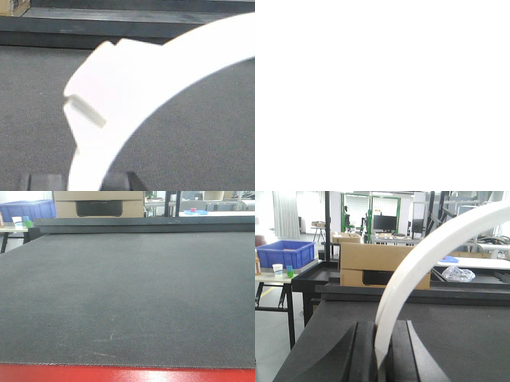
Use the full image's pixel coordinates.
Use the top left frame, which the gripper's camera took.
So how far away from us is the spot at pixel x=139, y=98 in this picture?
94 millimeters.

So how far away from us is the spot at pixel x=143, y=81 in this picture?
95 millimeters.

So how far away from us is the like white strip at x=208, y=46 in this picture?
100 millimeters.

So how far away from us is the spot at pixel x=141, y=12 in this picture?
1209 millimeters.

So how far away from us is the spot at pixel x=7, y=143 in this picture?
642 millimeters.

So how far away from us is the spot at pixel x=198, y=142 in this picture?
691 millimeters.

